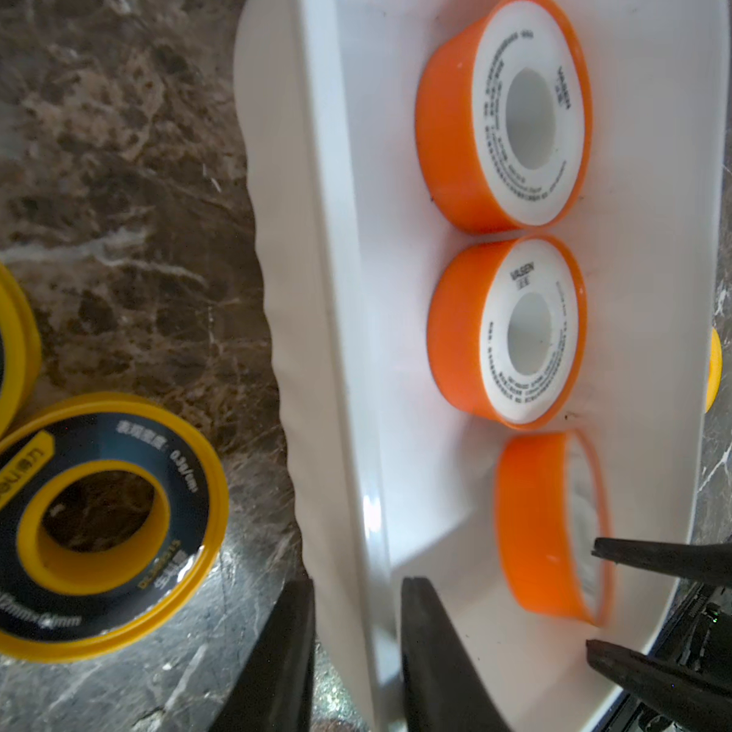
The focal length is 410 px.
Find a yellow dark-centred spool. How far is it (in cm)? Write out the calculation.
Pixel: (49, 603)
Edges: (0, 442), (166, 621)
Apparent size = sqrt((166 - 0)**2 + (621 - 442)**2) = 244 px
Real size ~ 5.5 cm
Distance = focal length * real size / apparent size = 410 * 5.5 / 244 = 9.2 cm
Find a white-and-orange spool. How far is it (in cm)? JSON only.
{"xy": [504, 100], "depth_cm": 13.8}
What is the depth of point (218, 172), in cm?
11.5
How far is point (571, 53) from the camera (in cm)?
15.4
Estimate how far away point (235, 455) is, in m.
0.13
